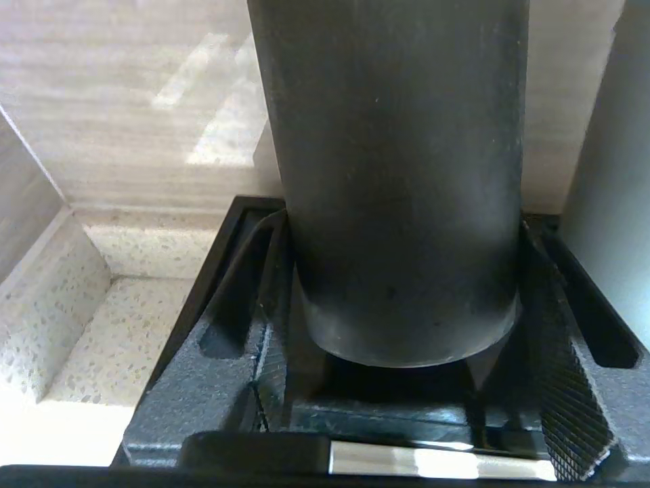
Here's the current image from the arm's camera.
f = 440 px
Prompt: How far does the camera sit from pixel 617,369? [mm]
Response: 86 millimeters

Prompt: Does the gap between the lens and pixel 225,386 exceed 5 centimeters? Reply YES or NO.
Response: YES

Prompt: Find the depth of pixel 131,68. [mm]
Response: 208 millimeters

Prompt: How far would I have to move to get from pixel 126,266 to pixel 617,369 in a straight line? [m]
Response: 0.267 meters

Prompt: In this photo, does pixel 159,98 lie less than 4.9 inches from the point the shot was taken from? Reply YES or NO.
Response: NO

